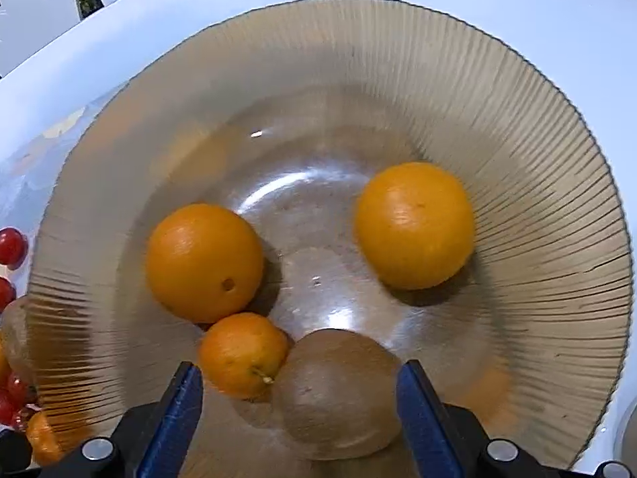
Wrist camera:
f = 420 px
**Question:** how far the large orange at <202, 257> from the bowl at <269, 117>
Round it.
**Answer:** I get 10 cm.

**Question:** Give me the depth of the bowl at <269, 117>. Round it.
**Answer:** Looks like 24 cm.

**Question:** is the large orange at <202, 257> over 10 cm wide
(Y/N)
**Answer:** N.

